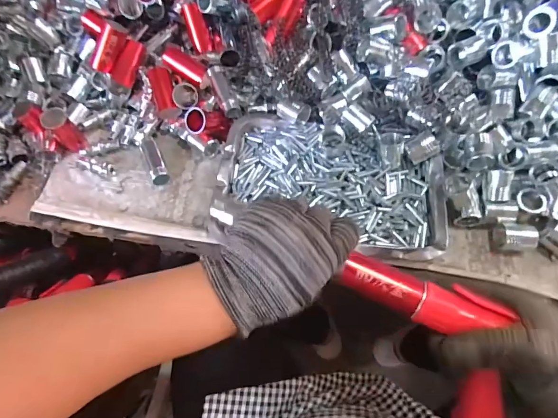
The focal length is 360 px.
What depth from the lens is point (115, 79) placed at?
480mm

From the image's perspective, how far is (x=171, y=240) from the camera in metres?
0.419

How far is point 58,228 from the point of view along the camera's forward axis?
436mm

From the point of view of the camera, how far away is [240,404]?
1.495ft

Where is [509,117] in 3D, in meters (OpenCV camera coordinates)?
(0.270, -0.106, 0.416)

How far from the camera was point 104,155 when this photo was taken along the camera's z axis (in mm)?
480

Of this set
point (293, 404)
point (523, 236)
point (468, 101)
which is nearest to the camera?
point (523, 236)

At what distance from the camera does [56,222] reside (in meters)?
0.438

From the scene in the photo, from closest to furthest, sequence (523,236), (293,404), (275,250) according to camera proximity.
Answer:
(275,250)
(523,236)
(293,404)

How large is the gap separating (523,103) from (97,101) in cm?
55.6

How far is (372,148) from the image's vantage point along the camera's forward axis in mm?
432

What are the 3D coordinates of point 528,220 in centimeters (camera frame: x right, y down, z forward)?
(28.4, 1.3, 40.4)

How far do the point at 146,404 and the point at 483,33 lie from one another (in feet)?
2.324

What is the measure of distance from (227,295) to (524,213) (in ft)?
1.138

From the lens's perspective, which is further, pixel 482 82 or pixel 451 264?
pixel 482 82

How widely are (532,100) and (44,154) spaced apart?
60.9cm

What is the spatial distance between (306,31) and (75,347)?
1.352 feet

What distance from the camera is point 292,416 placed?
1.484 ft

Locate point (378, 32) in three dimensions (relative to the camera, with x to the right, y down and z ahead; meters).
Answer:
(0.116, -0.207, 0.417)

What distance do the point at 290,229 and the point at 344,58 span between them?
0.881ft

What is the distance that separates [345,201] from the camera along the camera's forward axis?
406mm

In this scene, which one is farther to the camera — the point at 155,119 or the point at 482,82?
the point at 155,119

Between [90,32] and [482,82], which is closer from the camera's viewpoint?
[482,82]
